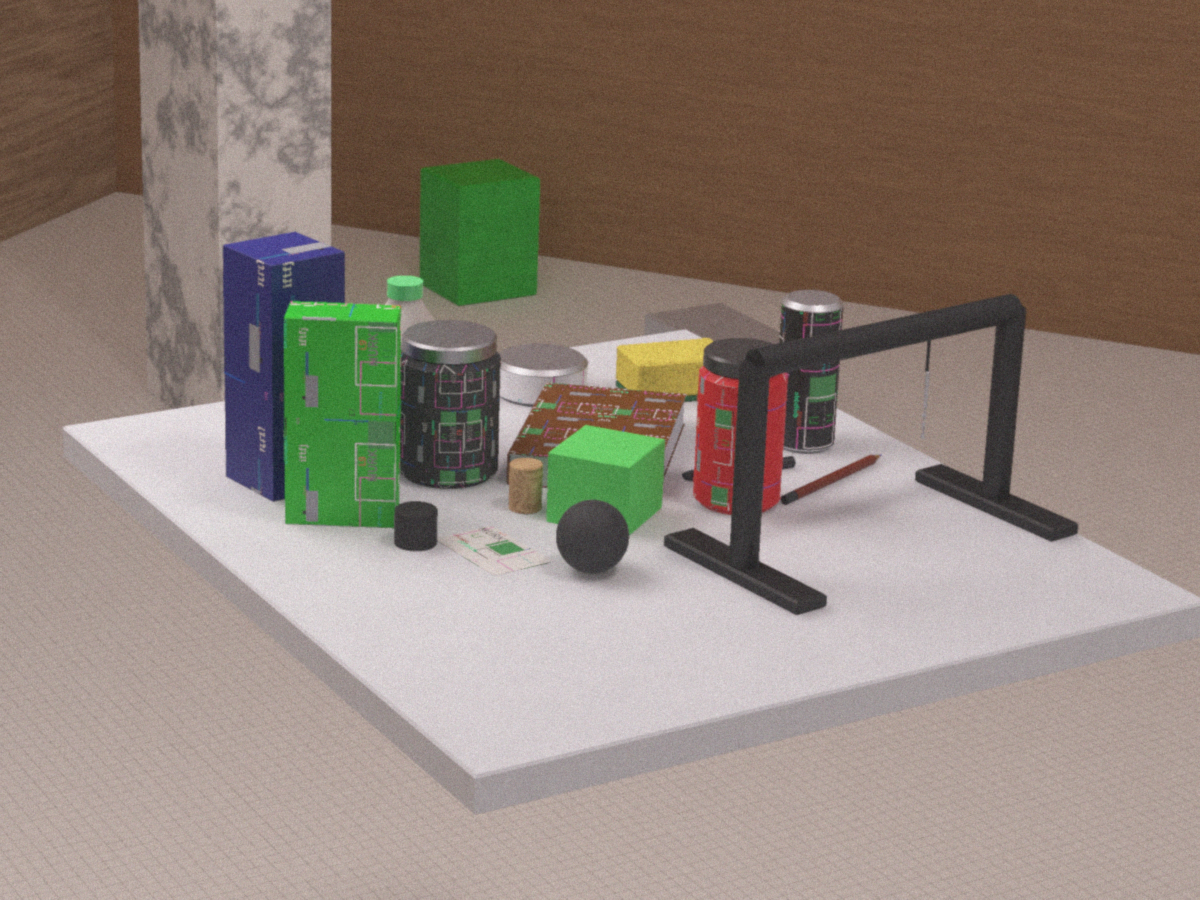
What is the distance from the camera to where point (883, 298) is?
18.338 ft

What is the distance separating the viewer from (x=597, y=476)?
2.236 meters

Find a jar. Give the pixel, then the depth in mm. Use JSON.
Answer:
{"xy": [449, 404], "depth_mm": 2298}

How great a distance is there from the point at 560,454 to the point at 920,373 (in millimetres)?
3043

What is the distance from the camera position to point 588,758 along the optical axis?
6.207ft

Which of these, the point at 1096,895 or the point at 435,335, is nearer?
the point at 435,335

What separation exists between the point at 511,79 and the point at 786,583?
3.728 metres

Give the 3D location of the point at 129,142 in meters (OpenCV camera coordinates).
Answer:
(-1.024, -0.669, 6.149)

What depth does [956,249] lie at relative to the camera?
549.9 cm

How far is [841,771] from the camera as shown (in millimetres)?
3683

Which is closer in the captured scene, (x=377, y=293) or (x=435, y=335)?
(x=435, y=335)

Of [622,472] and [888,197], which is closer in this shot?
[622,472]

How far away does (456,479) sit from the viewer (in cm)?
232.1

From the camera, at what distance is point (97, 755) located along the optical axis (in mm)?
3654

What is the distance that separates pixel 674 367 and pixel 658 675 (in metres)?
0.582

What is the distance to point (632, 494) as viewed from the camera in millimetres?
2236

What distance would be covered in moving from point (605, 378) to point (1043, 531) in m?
0.506

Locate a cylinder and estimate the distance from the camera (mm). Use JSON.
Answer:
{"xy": [415, 526], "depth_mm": 2193}

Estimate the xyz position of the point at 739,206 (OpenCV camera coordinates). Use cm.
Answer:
(27.9, -48.7, 564.6)
